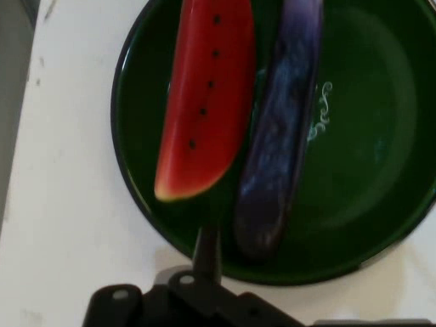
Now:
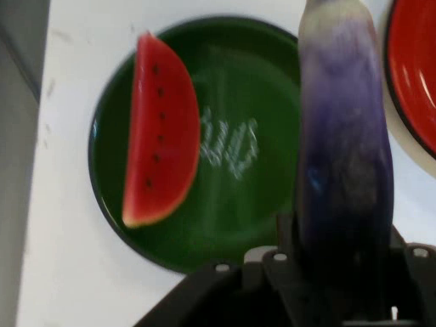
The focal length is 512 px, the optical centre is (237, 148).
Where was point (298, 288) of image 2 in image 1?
on the gripper
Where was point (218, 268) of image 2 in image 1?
on the gripper
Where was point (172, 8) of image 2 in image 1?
out of view
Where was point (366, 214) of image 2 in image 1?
moved
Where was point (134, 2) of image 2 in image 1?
out of view
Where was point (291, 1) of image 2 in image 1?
out of view
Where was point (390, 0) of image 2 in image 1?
out of view
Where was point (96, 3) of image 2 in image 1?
out of view
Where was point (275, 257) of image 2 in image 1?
on the gripper
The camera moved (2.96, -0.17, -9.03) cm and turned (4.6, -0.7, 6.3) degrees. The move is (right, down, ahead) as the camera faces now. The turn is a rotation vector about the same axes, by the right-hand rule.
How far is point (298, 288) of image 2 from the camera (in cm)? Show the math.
In image 1: it moves with the camera, so can't triangulate
Depth ≈ 11.5 cm
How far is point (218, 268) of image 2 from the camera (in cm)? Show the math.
In image 1: it moves with the camera, so can't triangulate
Depth ≈ 13.6 cm
